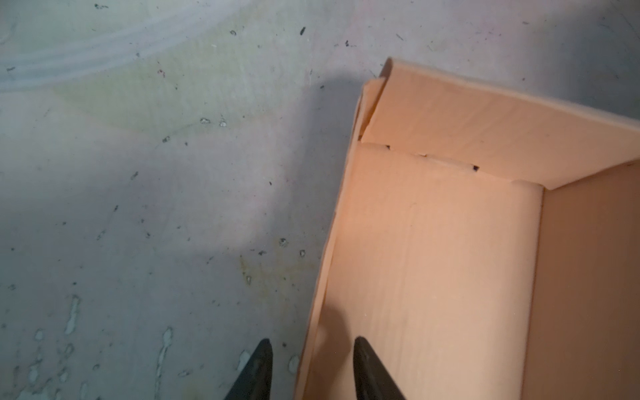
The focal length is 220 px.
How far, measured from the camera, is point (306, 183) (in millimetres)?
115

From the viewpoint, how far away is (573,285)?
0.305ft

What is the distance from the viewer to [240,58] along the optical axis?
0.401ft

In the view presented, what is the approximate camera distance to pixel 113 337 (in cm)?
10.6

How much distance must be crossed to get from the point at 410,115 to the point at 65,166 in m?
0.17

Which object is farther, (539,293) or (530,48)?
(530,48)

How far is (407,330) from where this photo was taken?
0.10 meters

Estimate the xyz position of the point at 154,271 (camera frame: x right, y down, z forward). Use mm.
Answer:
(-76, 24, 110)

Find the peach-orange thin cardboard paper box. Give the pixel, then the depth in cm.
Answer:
(432,259), 10.9 cm

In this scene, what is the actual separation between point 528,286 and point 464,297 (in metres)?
0.03

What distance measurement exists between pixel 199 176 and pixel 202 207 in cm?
1.6

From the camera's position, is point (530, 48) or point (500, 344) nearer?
point (500, 344)

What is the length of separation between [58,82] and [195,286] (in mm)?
126

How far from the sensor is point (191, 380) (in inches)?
4.11

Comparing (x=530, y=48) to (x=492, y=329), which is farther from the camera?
(x=530, y=48)

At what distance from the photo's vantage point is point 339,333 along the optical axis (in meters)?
0.10

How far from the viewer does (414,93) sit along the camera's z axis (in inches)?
3.19

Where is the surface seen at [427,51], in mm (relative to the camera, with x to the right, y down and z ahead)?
(64, -86, 124)

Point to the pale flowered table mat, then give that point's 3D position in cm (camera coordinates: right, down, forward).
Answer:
[138,207], at (-8.7, -0.5, 11.3)
